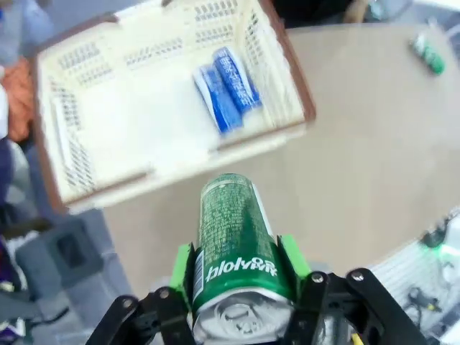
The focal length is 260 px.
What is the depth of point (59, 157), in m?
0.338
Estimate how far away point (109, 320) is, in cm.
9.1
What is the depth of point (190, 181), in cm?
52.2
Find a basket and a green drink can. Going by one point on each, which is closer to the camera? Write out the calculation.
Basket: at (123, 118), depth ≈ 50.8 cm
Green drink can: at (241, 303), depth ≈ 10.3 cm
Comparison: 10.3 < 50.8
Closer to the camera: green drink can
